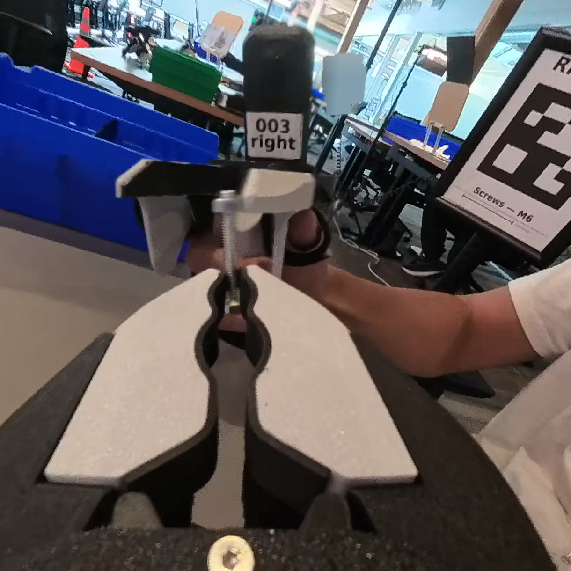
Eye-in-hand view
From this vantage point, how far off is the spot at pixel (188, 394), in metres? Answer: Estimated at 0.075 m.
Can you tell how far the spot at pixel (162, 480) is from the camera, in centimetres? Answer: That's 6.3 cm.
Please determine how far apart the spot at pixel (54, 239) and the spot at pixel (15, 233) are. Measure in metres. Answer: roughly 0.033 m
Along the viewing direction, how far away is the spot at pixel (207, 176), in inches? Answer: It's about 7.9 in away.
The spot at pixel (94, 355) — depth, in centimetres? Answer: Around 8.2 cm.
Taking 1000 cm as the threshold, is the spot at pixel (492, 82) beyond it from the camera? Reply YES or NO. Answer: NO
